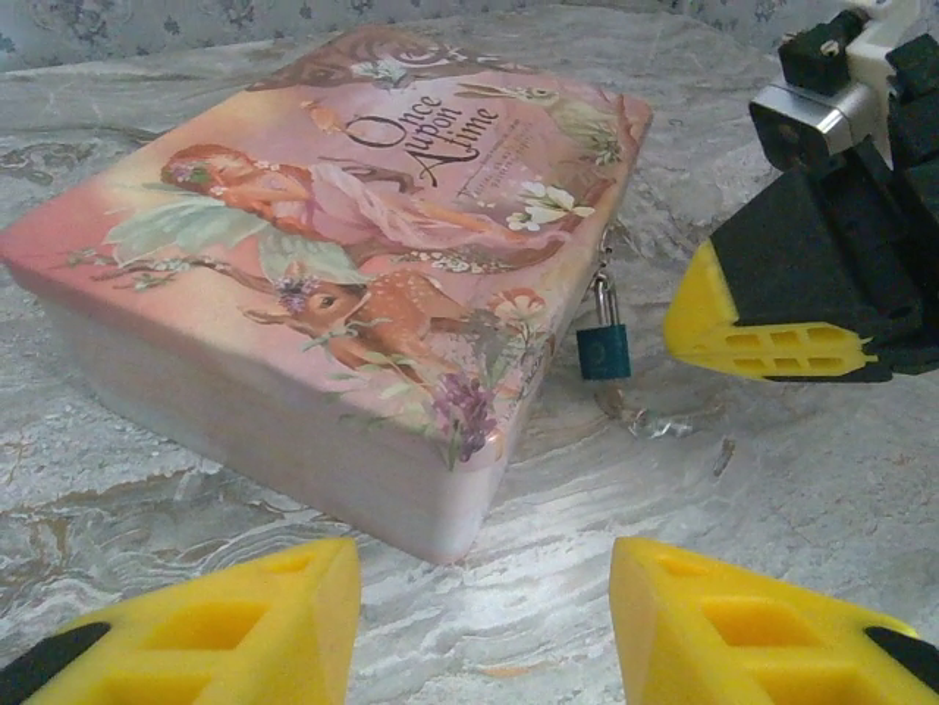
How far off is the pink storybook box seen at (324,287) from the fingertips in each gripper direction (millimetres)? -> 51 left, 11 up and 107 forward
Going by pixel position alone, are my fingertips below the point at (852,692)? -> no
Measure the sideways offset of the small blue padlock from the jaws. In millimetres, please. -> 54 right
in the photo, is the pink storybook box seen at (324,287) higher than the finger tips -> yes
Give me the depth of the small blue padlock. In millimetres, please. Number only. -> 263
